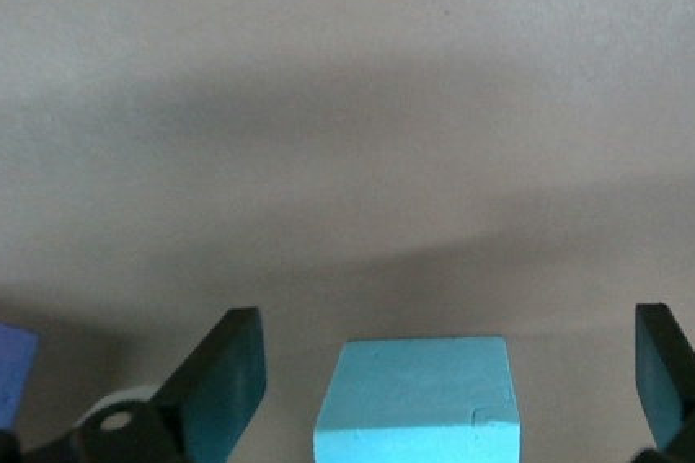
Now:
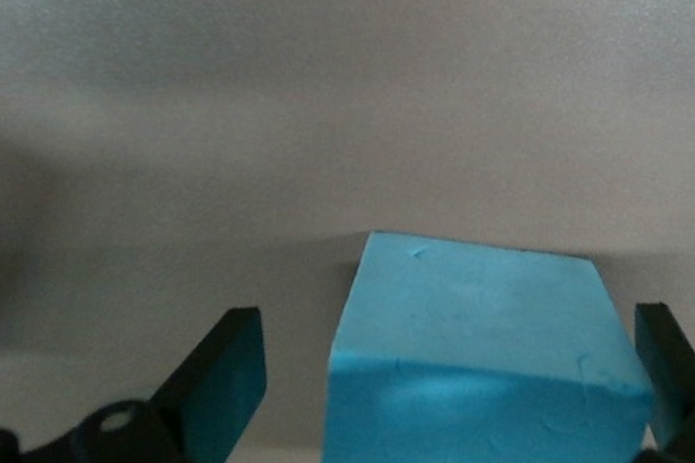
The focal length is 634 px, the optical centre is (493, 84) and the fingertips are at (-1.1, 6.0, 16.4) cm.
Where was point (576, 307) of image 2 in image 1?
[482, 374]
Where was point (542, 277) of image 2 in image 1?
[462, 356]
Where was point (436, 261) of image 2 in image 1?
[388, 357]
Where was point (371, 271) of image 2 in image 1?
[342, 373]
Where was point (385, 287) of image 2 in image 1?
[351, 382]
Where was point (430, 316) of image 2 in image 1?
[380, 397]
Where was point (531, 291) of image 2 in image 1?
[452, 367]
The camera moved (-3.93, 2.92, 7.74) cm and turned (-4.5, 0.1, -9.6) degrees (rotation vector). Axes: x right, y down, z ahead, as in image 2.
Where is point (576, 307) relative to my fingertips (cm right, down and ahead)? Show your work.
Same point in image 1: (482, 374)
Lens distortion: small
With the camera's turn undone = (482, 374) rotated by (4.5, -0.1, 9.6) degrees = (439, 310)
Parallax in x = 439 - 576 = -137 px
Pixels from centre = 439 - 493 = -54 px
Depth = (focal length · move right - pixels from centre · move ahead) / parallax = (634 · (-3.93) - (-54) · 7.74) / (-137) = (-2491.62 - (-417.96)) / (-137) = -2073.66 / (-137) = 15.1 cm
Right of the camera = (x - centre x) · depth / focal length = (576 - 493) · 15.1 / 634 = 2.0 cm
Down from the camera = (y - centre y) · depth / focal length = (307 - 84) · 15.1 / 634 = 5.3 cm
Offset = (right, down, depth) - fingertips = (2.0, 5.3, 15.1) - (-1.1, 6.0, 16.4) = (3.1, -0.7, -1.3) cm
Between the fingers? maybe
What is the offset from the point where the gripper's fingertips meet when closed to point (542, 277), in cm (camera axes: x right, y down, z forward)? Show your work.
Same point in image 1: (462, 356)
Lens distortion: small
With the camera's turn undone = (462, 356) rotated by (4.5, -0.1, 9.6) degrees = (422, 290)
Parallax in x = 422 - 542 = -120 px
Pixels from centre = 422 - 493 = -71 px
Depth = (focal length · move right - pixels from centre · move ahead) / parallax = (634 · (-3.93) - (-71) · 7.74) / (-120) = (-2491.62 - (-549.54)) / (-120) = -1942.08 / (-120) = 16.2 cm
Right of the camera = (x - centre x) · depth / focal length = (542 - 493) · 16.2 / 634 = 1.3 cm
Down from the camera = (y - centre y) · depth / focal length = (277 - 84) · 16.2 / 634 = 4.9 cm
Offset = (right, down, depth) - fingertips = (1.3, 4.9, 16.2) - (-1.1, 6.0, 16.4) = (2.4, -1.1, -0.2) cm
Between the fingers? maybe
